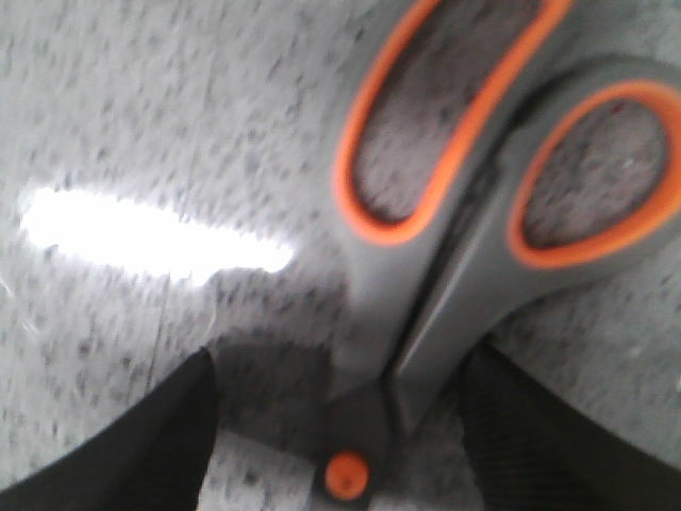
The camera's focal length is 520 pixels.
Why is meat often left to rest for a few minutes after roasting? Resting helps the meat hold on to its juices when it is cut.
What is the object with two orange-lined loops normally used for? It is normally used for cutting things such as paper, string or tape.
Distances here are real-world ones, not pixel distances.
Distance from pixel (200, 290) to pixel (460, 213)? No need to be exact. 2in
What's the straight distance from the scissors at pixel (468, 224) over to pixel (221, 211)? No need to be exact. 2in
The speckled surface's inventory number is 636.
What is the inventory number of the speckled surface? The speckled surface's inventory number is 636.
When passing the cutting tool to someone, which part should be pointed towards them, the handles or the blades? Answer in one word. Handles
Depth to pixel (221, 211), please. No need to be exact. 4in
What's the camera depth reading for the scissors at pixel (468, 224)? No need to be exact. 4in
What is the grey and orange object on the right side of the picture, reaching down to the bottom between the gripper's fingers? It is a pair of scissors.
